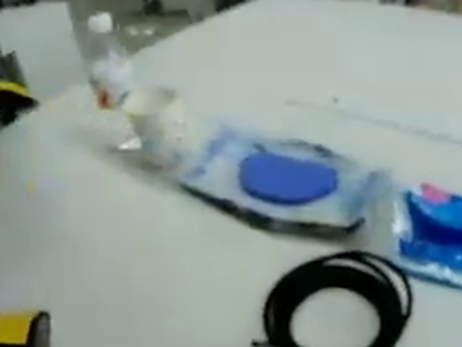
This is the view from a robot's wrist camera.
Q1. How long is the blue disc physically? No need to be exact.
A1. Around 10 cm.

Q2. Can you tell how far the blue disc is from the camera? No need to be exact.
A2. Around 40 cm.

